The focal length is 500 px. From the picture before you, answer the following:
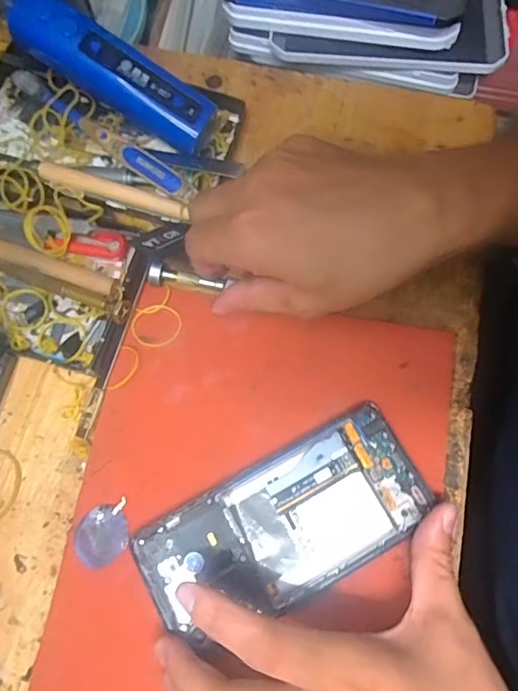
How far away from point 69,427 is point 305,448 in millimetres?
140

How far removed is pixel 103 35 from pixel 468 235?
247 millimetres

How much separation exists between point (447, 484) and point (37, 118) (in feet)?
1.182

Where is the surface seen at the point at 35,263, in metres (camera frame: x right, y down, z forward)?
(-0.139, -0.051, 0.313)

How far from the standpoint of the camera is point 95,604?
10.83 inches

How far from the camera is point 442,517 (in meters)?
0.267

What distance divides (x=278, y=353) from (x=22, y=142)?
0.762 ft

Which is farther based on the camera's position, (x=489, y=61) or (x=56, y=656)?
(x=489, y=61)

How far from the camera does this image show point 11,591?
27.6cm

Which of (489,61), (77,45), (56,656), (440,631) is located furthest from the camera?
(489,61)

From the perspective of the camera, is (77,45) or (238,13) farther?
(238,13)

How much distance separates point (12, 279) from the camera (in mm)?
319

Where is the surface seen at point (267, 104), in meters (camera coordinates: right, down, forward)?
(0.006, -0.176, 0.368)

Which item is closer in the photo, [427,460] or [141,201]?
[427,460]

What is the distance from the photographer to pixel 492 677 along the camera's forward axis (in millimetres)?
229

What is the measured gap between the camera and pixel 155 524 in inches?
10.87

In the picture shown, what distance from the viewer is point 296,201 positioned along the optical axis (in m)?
0.240

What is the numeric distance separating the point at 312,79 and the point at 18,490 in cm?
34.1

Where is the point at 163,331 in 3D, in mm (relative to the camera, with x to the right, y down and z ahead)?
(-59, -9, 311)

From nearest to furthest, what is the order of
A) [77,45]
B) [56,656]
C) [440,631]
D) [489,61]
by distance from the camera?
[440,631] → [56,656] → [77,45] → [489,61]

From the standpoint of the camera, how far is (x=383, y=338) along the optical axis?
0.313 m

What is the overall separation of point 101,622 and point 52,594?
31 millimetres

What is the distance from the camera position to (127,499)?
28.4 centimetres
